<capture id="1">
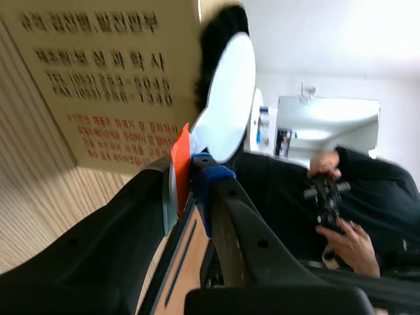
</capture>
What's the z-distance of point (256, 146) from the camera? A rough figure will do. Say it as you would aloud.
Two hundred forty-six centimetres

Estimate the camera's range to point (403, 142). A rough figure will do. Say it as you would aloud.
Two hundred twenty centimetres

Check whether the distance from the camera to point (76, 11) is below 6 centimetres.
No

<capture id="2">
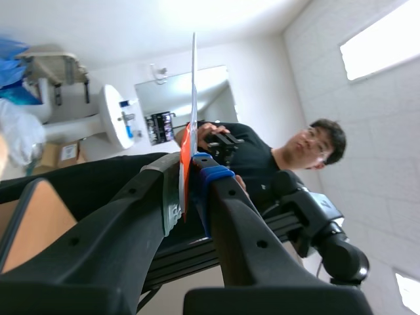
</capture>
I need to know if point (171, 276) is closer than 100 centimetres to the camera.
Yes

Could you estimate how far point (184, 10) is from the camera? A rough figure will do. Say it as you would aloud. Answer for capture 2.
One hundred seventy-eight centimetres

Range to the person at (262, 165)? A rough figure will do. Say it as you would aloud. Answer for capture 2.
One hundred eight centimetres

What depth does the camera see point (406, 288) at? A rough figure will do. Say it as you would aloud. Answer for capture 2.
One hundred eighty-seven centimetres

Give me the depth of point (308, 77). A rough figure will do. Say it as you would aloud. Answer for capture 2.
Two hundred thirty-five centimetres

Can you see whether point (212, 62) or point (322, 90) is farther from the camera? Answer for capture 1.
Point (322, 90)

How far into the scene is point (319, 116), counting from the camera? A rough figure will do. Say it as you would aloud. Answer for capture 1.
Two hundred sixty-nine centimetres

